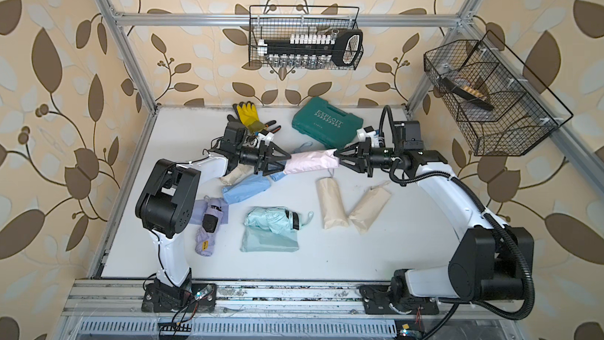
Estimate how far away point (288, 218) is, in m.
0.852
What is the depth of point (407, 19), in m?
0.937
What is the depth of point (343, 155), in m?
0.763
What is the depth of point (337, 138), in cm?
106.4
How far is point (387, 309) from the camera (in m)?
0.734
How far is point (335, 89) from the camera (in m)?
1.195
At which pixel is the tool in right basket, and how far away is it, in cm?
(466, 93), 75.4 cm
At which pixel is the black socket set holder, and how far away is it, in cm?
(342, 47), 85.3 cm
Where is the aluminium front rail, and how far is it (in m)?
(80, 298), 0.768 m
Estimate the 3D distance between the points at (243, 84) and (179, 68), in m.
0.273
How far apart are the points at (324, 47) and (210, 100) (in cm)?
59.5
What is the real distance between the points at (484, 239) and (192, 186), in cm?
49.7
